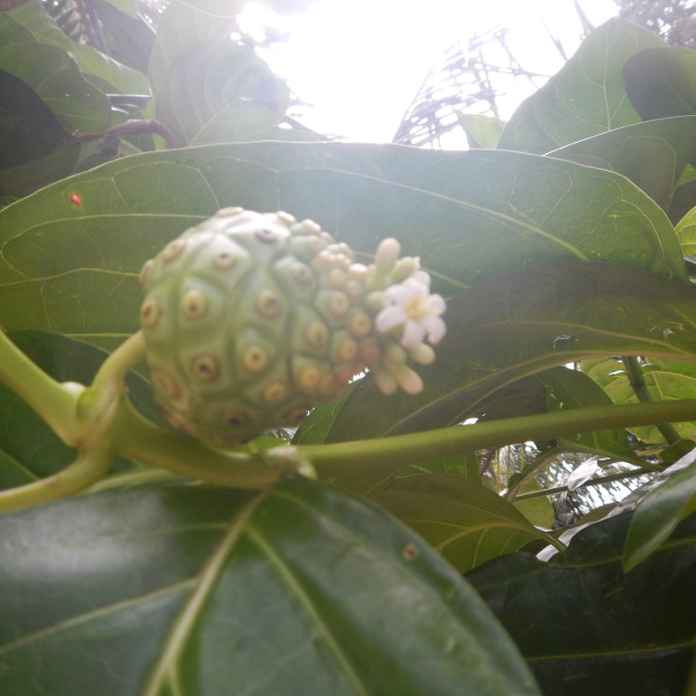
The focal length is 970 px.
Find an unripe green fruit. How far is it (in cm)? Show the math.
Location: (266, 325)
Endpoints: (147, 341), (439, 300)
Size in pixels = √((439 - 147)² + (341 - 300)²) = 295 px
Physical size ≈ 5.1 cm
Distance from the camera = focal length · physical size / size in pixels = 970 · 5.1 / 295 = 16.8 cm
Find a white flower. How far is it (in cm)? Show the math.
Location: (412, 311)
Endpoints: (400, 283), (430, 342)
Size in pixels = √((430 - 400)² + (342 - 283)²) = 66 px
Physical size ≈ 1.2 cm
Distance from the camera = focal length · physical size / size in pixels = 970 · 1.2 / 66 = 17.6 cm
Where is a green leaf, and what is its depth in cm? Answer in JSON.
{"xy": [549, 336], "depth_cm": 23.9}
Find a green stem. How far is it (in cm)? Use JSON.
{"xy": [500, 436], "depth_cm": 21.0}
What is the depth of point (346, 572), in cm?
16.2
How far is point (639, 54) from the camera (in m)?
0.315
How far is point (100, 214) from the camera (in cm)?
22.0
